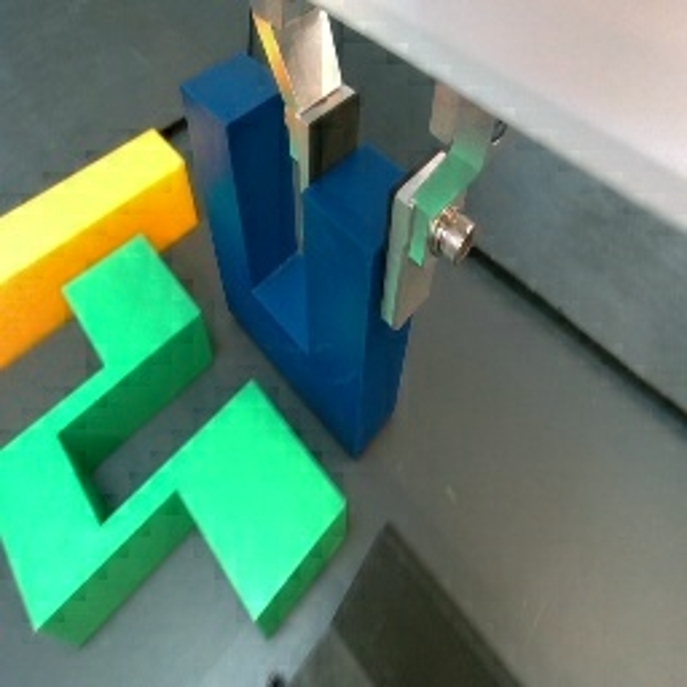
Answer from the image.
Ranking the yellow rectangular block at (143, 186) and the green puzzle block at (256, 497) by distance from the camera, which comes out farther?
the yellow rectangular block
